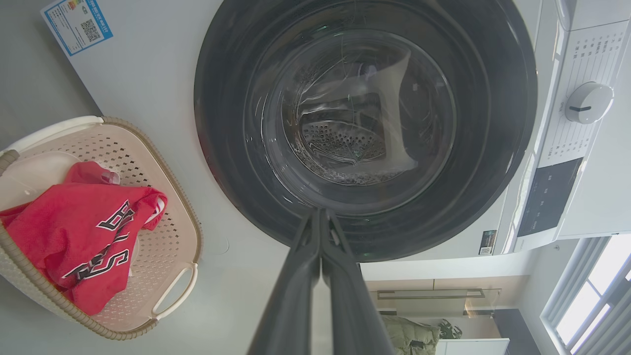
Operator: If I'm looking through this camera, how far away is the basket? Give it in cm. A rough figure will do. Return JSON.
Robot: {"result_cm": 42}
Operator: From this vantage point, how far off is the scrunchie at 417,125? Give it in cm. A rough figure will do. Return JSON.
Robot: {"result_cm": null}
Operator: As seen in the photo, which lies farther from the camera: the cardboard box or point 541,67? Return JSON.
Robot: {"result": null}
